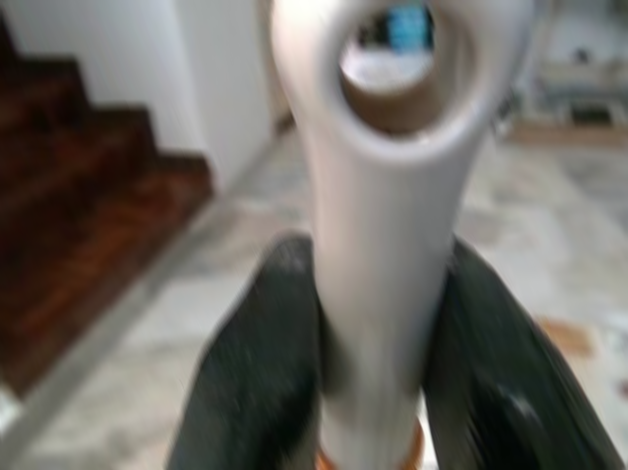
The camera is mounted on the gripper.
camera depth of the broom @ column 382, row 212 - 0.060 metres
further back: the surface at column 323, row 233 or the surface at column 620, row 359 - The surface at column 620, row 359
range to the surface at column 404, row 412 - 0.088 metres
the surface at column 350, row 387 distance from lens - 0.078 metres
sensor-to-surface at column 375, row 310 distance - 0.068 metres
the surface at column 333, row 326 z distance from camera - 0.071 metres
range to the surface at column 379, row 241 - 0.062 metres
